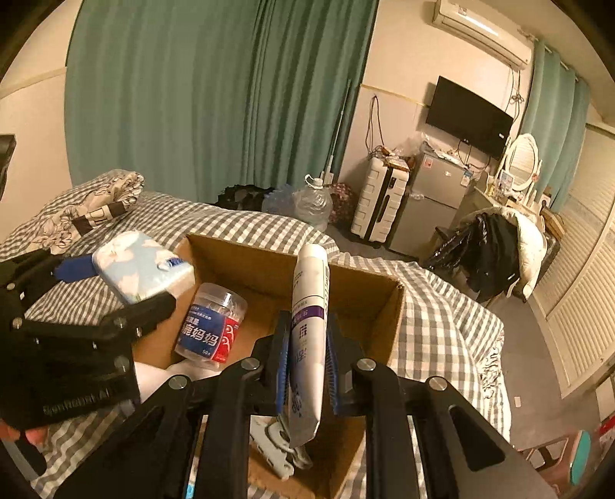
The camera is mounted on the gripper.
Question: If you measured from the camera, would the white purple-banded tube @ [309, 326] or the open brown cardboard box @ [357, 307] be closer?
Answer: white purple-banded tube

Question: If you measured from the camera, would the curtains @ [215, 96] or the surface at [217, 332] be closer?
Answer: surface at [217, 332]

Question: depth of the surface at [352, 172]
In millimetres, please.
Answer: 1886

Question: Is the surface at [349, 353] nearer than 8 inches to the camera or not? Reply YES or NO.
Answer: YES

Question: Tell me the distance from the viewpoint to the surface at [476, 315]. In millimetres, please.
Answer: 368

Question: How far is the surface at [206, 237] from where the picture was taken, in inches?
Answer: 8.4

